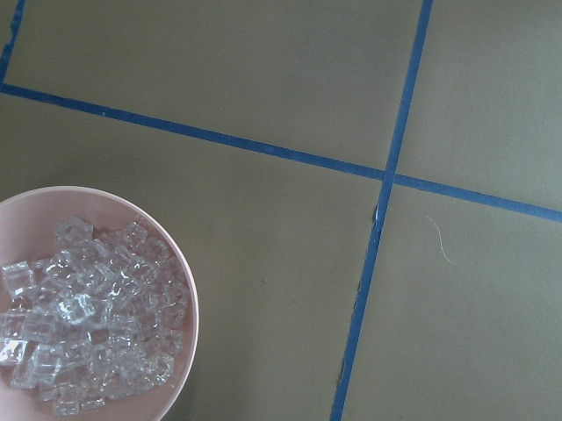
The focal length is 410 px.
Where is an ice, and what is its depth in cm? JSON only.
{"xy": [18, 280], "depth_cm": 35.0}
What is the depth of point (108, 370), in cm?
34.9
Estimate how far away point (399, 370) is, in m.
0.39
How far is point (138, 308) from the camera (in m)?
0.35
